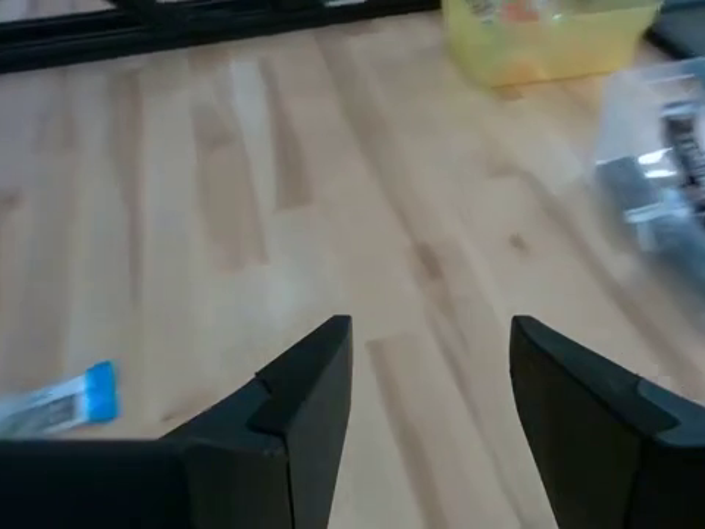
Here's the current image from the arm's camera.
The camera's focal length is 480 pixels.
Which is nearer to the camera, would you say: pixel <624, 506> or pixel <482, 68>?
=> pixel <624, 506>
Pixel <404, 478> vs pixel <698, 294>: is the first one farther from the camera?
=> no
Is pixel <532, 478> more distant from the camera than 4.1 inches?
=> yes
If I'm looking through this camera, how far away is pixel <359, 398>? [inches] Number only.
=> 10.7
From where this photo was taken, how far away is pixel <201, 350>? [inches] Number only.
=> 11.8
